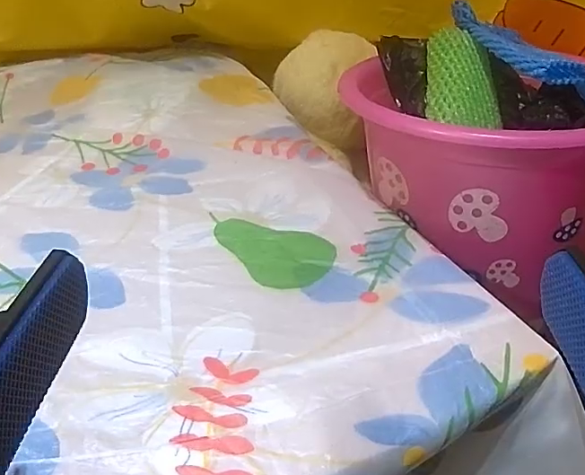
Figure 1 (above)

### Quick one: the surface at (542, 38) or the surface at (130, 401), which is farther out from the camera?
surface at (542, 38)

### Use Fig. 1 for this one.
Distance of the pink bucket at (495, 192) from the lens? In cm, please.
30.9

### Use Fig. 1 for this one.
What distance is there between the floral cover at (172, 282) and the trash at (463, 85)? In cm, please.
22.5

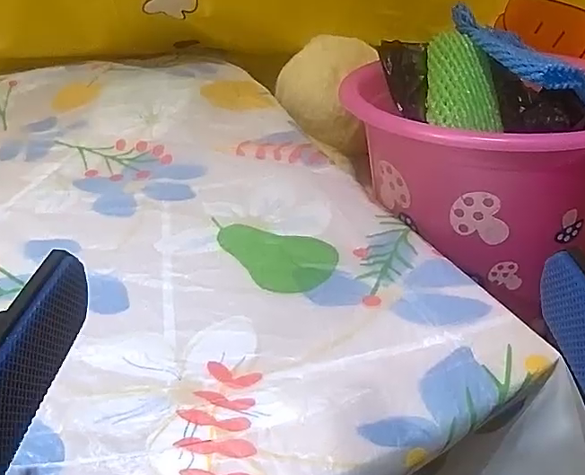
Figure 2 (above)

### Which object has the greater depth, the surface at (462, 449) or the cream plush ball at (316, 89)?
cream plush ball at (316, 89)

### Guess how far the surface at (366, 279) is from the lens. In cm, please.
31.9

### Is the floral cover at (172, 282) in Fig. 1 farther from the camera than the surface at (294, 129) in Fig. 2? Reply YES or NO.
NO.

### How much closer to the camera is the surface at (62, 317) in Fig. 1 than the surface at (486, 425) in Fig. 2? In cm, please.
15.7

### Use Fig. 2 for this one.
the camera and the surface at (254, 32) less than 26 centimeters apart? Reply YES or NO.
NO.

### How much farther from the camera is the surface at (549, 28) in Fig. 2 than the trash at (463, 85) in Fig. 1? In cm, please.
18.8

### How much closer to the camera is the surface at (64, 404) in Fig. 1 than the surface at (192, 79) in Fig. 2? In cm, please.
33.3

